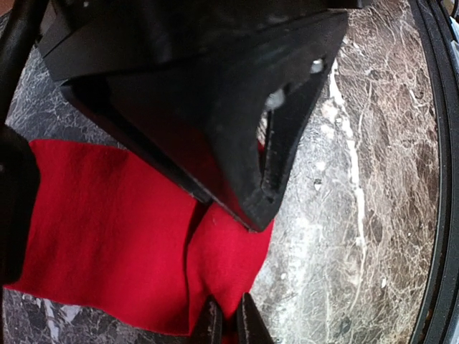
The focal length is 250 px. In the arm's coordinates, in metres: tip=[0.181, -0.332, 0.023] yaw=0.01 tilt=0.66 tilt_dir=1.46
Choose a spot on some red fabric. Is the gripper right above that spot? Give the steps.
Red fabric: at (117, 246)
Going straight down, the gripper lands at: (229, 301)
Offset right in the picture ≈ -0.047 m
Offset up in the picture ≈ 0.021 m
Picture right, in the arm's axes = (cos(yaw), sin(yaw)) = (cos(0.01), sin(0.01)) = (1.000, 0.010)
Picture up, in the arm's axes = (-sin(yaw), cos(yaw)) = (-0.010, 1.000)
Move = offset right · picture right + offset up · picture up = -0.047 · (1.000, 0.010) + 0.021 · (-0.010, 1.000) = (-0.047, 0.021) m
New position = tip + move = (0.181, -0.332) + (-0.047, 0.021) = (0.134, -0.311) m
Length of the move = √((-0.047)² + 0.021²) = 0.051 m
Lined up (within 0.02 m)? 0.051 ≥ 0.02, so no
